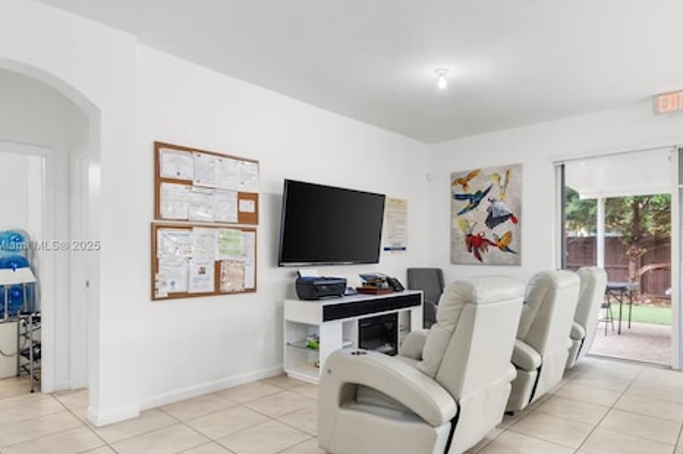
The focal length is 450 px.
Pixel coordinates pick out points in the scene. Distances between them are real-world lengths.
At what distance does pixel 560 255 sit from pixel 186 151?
4.22 meters

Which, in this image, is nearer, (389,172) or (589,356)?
(589,356)

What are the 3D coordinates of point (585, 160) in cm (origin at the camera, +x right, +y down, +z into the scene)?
(280, -76, 495)

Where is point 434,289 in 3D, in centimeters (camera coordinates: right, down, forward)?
(126, 84, 590)

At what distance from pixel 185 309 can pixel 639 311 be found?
16.7ft

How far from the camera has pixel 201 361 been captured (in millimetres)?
3892

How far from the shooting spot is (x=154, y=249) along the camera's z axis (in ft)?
11.9

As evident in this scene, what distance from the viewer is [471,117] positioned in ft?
17.0

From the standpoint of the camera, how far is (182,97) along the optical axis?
12.8ft

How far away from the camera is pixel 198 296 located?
387cm

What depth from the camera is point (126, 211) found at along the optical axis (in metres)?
3.39

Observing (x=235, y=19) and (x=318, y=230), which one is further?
(x=318, y=230)

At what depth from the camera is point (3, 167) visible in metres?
5.28

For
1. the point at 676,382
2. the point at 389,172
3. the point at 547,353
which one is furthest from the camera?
the point at 389,172

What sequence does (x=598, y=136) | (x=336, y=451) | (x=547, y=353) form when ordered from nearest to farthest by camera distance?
(x=336, y=451) < (x=547, y=353) < (x=598, y=136)

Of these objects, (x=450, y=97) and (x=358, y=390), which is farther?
(x=450, y=97)

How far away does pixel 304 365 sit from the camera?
14.6 feet

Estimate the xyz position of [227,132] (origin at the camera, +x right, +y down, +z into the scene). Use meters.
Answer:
(-1.00, -0.84, 4.17)

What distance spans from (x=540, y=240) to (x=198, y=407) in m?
4.03

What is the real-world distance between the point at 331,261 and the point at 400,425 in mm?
2806

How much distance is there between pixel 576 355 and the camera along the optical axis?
410cm

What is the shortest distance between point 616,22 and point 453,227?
3391 millimetres

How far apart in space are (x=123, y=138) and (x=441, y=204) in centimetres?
410
